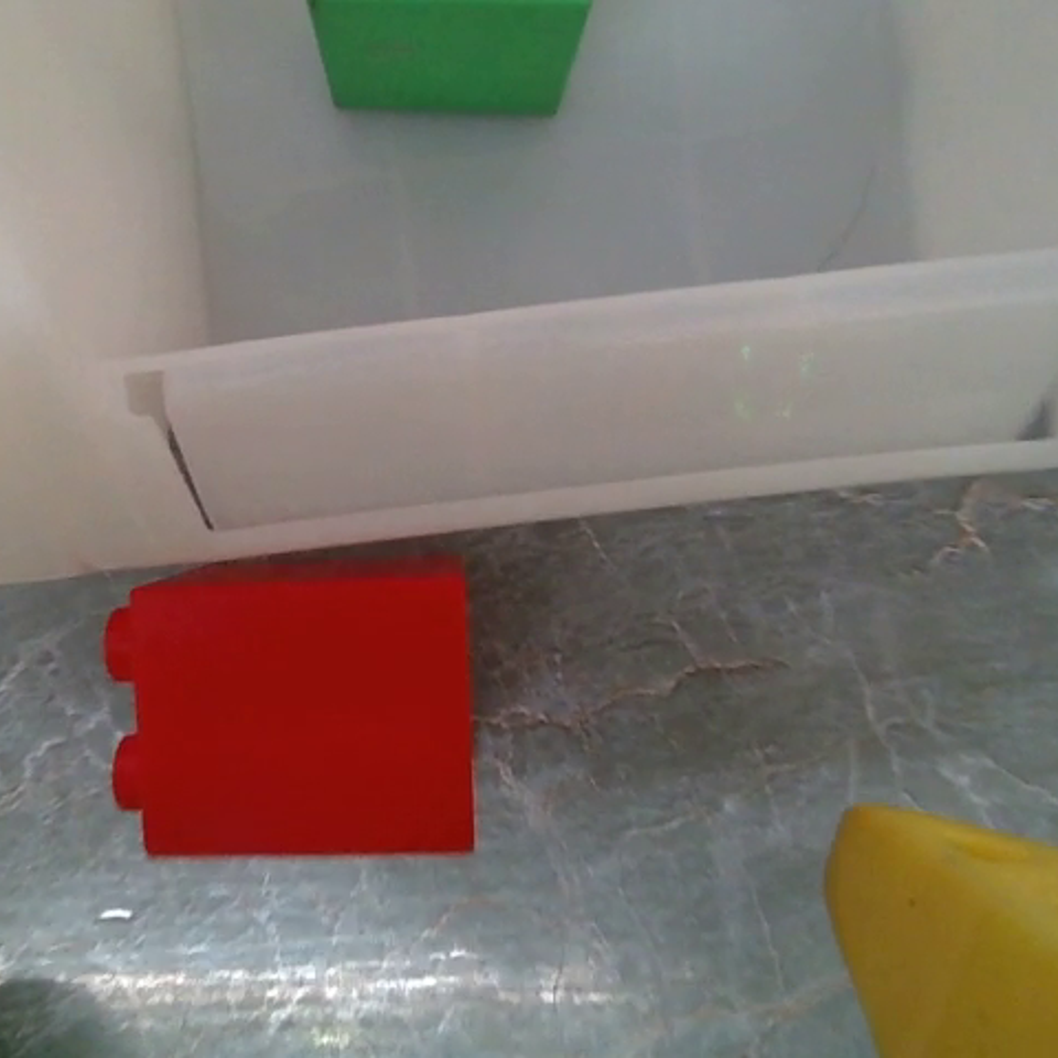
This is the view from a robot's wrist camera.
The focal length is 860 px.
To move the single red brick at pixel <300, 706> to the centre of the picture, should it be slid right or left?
Right
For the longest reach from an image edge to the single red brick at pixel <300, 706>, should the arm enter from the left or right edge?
Right
